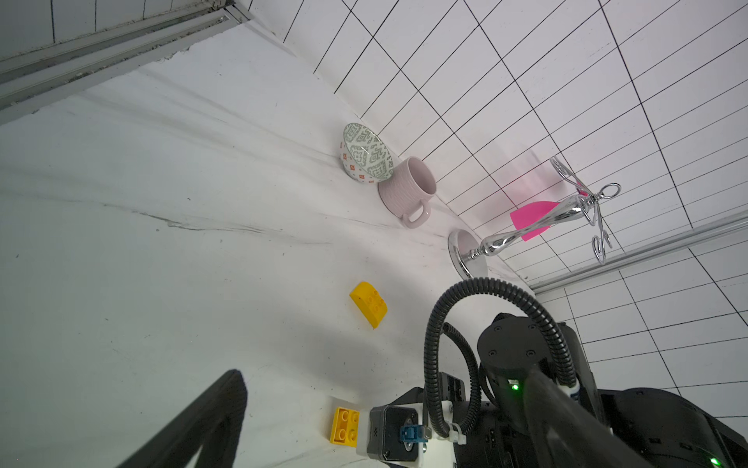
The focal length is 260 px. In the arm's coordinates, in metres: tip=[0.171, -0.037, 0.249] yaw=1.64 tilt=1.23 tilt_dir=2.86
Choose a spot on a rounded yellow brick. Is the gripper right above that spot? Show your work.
Rounded yellow brick: at (368, 304)
Spot straight below the gripper: (201, 414)
Gap right in the picture ≈ 0.169 m
Gap up in the picture ≈ 0.134 m
Picture right, in the arm's axes = (cos(yaw), sin(yaw)) = (cos(1.64), sin(1.64)) = (-0.069, 0.998)
Picture up, in the arm's axes = (-sin(yaw), cos(yaw)) = (-0.998, -0.069)
Move = gap right × picture right + gap up × picture up = 0.169 × (-0.069, 0.998) + 0.134 × (-0.998, -0.069) = (-0.145, 0.159) m
New position = tip + move = (0.171, -0.037) + (-0.145, 0.159) = (0.026, 0.122) m
Length of the move = √((-0.145)² + 0.159²) = 0.215 m
Lined up (within 0.02 m)? 0.215 ≥ 0.02, so no
